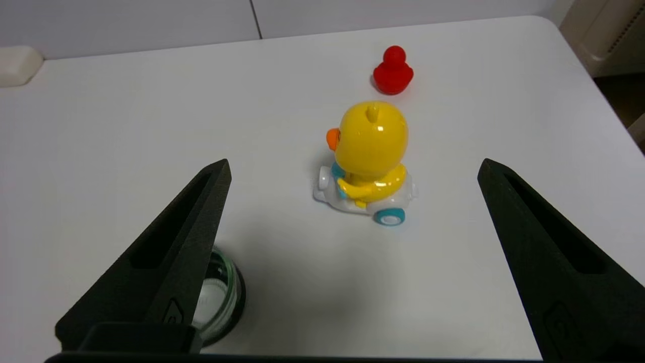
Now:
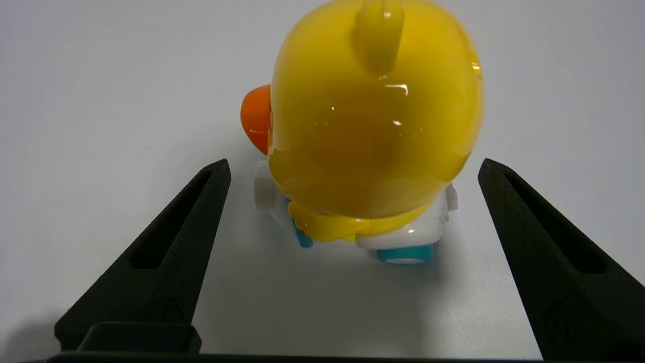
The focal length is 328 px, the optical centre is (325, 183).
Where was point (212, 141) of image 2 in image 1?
[289, 160]
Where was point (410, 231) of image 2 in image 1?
[392, 200]
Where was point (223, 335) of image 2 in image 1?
[293, 255]
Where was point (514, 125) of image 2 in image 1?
[458, 161]
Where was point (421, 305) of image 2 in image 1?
[399, 246]
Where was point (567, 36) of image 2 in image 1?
[492, 116]
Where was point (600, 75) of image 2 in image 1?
[509, 137]
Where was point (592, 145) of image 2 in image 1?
hidden
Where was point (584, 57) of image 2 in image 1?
[501, 127]
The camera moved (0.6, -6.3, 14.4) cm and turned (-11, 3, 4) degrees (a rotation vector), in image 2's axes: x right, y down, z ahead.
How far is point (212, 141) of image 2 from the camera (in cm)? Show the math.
Match in image 1: (289, 160)
Lens distortion: small
With the camera's turn undone = (289, 160) rotated by (11, -3, -4) degrees = (266, 98)
Disparity in x = 266 − 212 = 54 px
Pixels from centre = 266 − 325 = -59 px
Depth = (focal length × move right − pixels from centre × move ahead) / disparity = (328 × 0.6 − (-59) × 14.4) / 54 = (196.8 − (-849.6)) / 54 = 1046.4 / 54 = 19.4 cm
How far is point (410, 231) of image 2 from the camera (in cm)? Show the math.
Match in image 1: (392, 200)
Lens distortion: small
With the camera's turn undone = (392, 200) rotated by (11, -3, -4) degrees = (374, 133)
Disparity in y = 133 − 231 = -98 px
Pixels from centre = 133 − 183 = -50 px
Depth = (focal length × move down − pixels from centre × move ahead) / disparity = (328 × (-6.3) − (-50) × 14.4) / (-98) = (-2066.4 − (-720)) / (-98) = -1346.4 / (-98) = 13.7 cm
